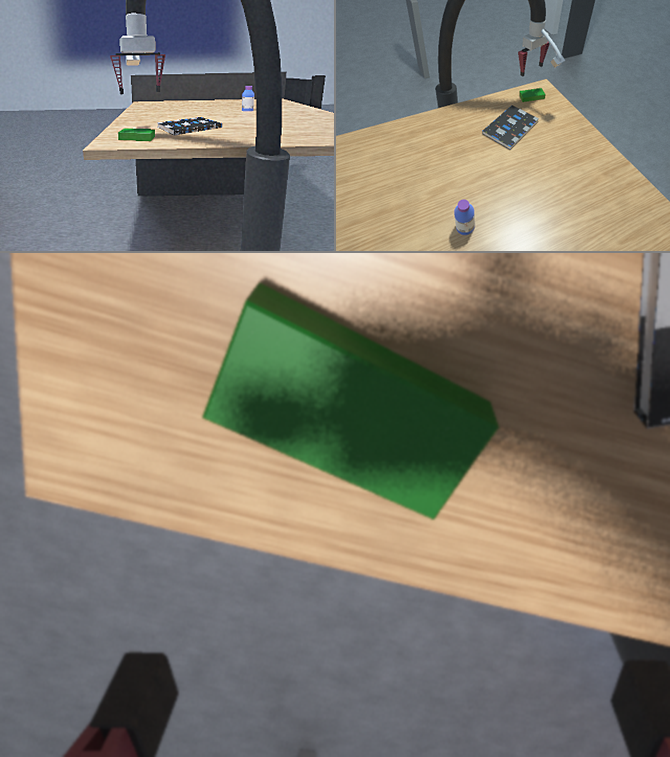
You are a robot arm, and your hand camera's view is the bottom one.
1. Work out whether pixel column 524, row 661 or the block near column 348, row 404 is the more distant one.
That would be pixel column 524, row 661.
2. Say how far the block near column 348, row 404 is from pixel column 349, row 742.
Best guess: 1.432 m.
3. Camera-to-pixel column 66, row 338 range?
Around 0.236 m.
4. Which is nearer to us in this shot, pixel column 419, row 409 or pixel column 250, row 711?
pixel column 419, row 409
5. am i right that pixel column 298, row 728 is further from camera than pixel column 434, row 295
(Y/N)
Y
6. What is the depth value of pixel column 349, row 742?
1.492 m or so.
7. how far is it pixel column 66, row 338 to pixel column 419, row 409
Around 0.139 m.
